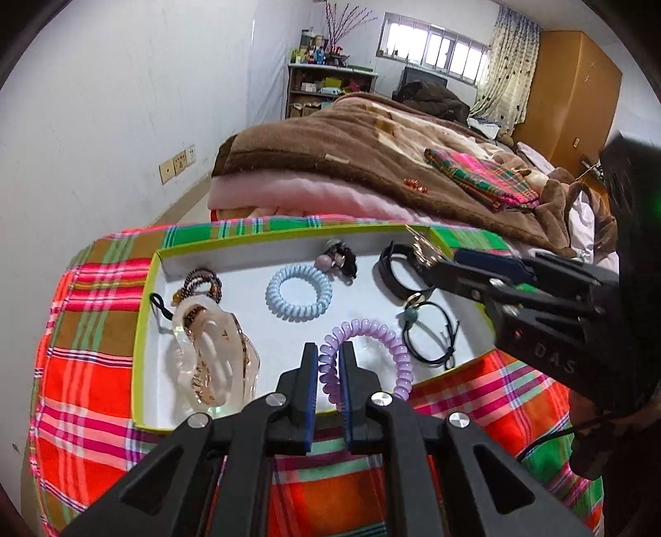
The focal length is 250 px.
(1) In this picture, how far from the camera is the point at (251, 417)? I need it in centimeters.
Solution: Looks like 6.8 cm.
(2) Depth reading at the point at (400, 320)? I need it in centimeters.
Solution: Looks like 21.0 cm.
(3) Work out how far the point at (401, 86) is from the camera's viewpoint. I need it in centimeters.
Solution: About 168.0 cm.
(4) Compare the depth of the point at (507, 371) and the point at (431, 451); which is closer to the camera?
Solution: That's the point at (431, 451).
(5) Check whether the distance from the camera to the point at (497, 144) exceeds 100 cm. Return a boolean.
Solution: true
(6) The point at (251, 417) from the point at (400, 320), distance? I need it in centimeters.
Solution: ~16.6 cm
(7) Quick check: how far is the point at (401, 86) from the point at (507, 371)? I need it in centimeters.
Solution: Roughly 242.2 cm.
